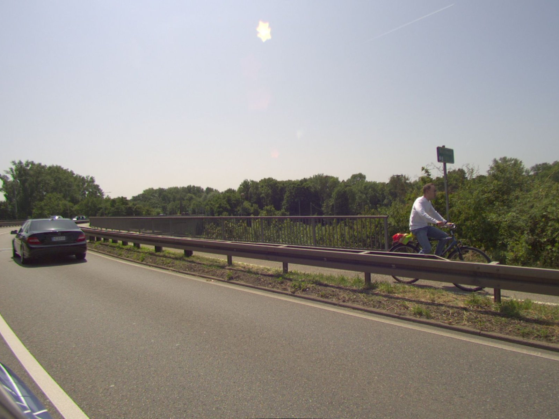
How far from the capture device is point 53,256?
32.4 feet

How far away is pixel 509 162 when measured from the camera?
27.2 ft

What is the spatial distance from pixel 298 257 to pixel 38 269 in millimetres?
8001

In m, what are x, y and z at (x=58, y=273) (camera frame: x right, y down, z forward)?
(-5.89, 1.67, 9.46)

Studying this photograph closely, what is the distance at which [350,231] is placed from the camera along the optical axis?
33.3ft

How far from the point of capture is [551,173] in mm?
7952

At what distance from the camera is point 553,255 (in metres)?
6.62

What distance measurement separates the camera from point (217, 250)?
8.54 meters

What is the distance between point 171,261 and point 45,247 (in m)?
3.43

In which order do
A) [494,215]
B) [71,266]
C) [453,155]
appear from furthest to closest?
[71,266], [453,155], [494,215]

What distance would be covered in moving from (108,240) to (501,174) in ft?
45.8

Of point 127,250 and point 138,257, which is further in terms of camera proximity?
point 127,250

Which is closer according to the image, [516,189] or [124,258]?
[516,189]

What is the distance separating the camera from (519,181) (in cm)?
815

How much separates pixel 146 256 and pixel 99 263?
5.03 ft

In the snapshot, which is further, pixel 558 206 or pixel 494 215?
pixel 494 215

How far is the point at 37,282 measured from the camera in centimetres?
813

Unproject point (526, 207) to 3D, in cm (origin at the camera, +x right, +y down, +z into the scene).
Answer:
(522, -5, 722)

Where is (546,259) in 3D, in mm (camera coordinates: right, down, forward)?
(5277, 958, 6749)

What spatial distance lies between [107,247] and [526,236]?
1441 cm

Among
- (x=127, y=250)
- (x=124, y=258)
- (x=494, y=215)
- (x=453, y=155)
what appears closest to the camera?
(x=494, y=215)

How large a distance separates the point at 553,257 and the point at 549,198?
1344 millimetres

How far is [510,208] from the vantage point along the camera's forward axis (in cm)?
771
